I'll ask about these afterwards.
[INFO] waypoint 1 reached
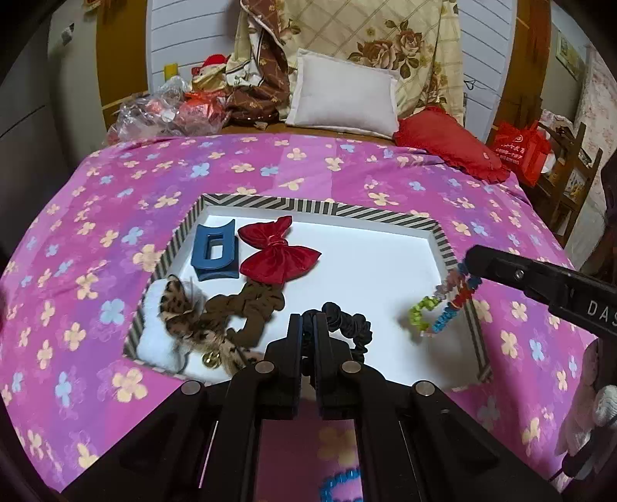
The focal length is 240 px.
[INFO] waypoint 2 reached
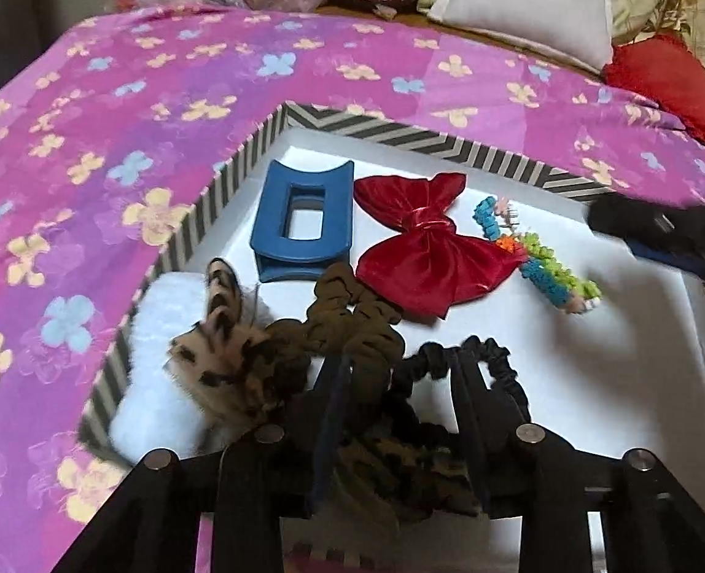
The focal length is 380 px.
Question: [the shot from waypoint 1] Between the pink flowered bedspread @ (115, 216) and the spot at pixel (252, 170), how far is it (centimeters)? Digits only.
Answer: 26.6

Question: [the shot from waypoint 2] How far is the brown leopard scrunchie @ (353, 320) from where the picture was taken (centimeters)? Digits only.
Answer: 15.2

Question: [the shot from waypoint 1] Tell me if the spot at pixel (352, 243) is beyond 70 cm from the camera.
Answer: no

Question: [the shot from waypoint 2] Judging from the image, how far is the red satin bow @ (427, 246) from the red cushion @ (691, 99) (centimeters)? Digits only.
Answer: 67.0

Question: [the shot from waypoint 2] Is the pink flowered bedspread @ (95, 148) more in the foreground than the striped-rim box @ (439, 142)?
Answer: no

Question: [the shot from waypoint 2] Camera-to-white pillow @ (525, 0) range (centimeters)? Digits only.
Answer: 51.9

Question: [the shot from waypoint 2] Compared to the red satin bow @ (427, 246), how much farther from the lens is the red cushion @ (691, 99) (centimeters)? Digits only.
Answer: 22.1

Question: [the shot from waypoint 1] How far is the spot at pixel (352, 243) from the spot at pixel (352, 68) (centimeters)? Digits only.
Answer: 81.2

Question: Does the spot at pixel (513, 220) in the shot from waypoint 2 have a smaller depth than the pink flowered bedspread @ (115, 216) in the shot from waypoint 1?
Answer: yes

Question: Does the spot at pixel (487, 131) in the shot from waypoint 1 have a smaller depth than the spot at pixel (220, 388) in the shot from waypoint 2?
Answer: no

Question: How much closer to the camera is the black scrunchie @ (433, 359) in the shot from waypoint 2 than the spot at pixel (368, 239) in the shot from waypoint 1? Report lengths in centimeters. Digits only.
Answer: 14.5

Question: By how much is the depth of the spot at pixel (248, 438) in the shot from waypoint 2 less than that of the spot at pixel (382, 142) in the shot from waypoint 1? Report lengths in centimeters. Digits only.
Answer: 61.1

